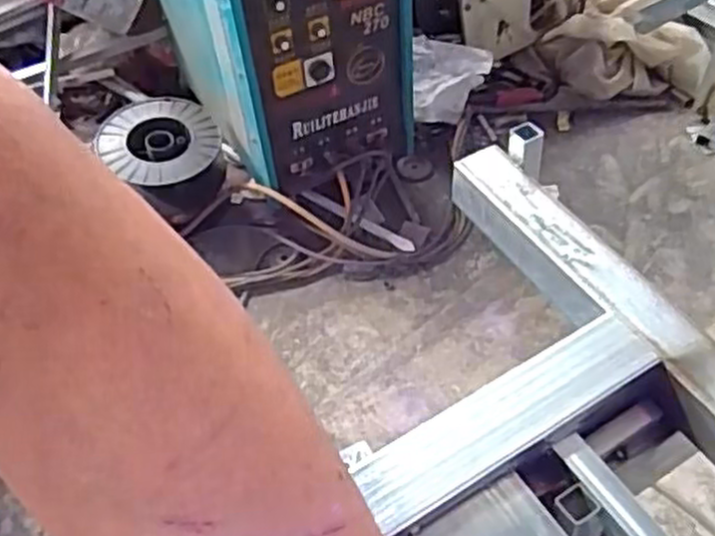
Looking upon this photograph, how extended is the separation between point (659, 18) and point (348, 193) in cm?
89.5

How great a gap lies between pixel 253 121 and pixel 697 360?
120.2 centimetres

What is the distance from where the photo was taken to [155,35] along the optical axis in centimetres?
202.9

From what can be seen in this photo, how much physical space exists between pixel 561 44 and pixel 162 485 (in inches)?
79.89

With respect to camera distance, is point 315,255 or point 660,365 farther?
point 315,255

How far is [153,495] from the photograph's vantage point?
20.3 cm

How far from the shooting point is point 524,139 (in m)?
0.641

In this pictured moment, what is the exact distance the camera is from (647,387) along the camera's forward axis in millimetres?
520

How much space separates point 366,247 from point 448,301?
21.5cm

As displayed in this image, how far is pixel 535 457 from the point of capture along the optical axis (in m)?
0.488

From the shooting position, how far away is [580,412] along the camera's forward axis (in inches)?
19.45

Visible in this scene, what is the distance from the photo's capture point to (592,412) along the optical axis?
500mm

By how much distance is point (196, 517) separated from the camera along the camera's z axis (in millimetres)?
208

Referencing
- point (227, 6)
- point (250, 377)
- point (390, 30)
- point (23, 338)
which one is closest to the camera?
point (23, 338)

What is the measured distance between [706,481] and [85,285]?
53.45 inches

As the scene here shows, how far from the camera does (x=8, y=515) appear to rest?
135.6 cm

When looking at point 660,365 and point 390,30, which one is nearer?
point 660,365

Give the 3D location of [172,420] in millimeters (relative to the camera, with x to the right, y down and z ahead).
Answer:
(-48, 40, 203)

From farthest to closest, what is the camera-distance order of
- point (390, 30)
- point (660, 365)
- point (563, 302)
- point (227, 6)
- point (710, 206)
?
point (710, 206) > point (390, 30) > point (227, 6) > point (563, 302) > point (660, 365)

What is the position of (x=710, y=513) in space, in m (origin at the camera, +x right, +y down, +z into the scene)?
(0.607, 0.421, 1.303)

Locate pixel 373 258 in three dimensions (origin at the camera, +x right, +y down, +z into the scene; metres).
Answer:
(0.037, -0.021, 1.667)

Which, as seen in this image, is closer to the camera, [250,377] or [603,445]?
[250,377]

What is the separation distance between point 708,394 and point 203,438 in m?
0.401
